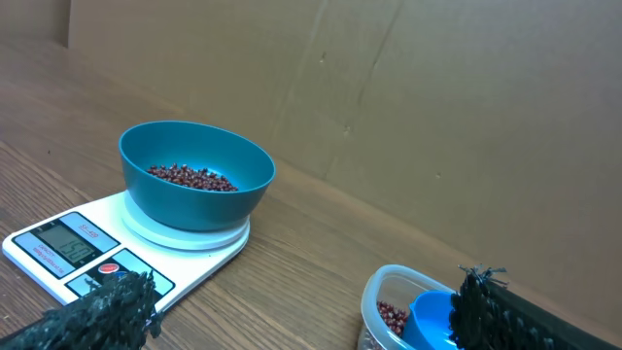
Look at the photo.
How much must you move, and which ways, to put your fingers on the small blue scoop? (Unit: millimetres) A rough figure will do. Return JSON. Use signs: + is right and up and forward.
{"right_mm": 117, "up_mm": -174, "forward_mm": 153}
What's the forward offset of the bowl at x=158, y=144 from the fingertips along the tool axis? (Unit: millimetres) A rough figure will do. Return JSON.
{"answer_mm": 298}
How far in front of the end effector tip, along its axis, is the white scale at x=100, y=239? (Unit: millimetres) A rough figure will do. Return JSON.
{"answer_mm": 174}
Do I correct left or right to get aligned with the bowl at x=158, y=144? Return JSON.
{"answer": "left"}
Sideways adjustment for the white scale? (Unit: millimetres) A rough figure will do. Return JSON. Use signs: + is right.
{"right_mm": -201}
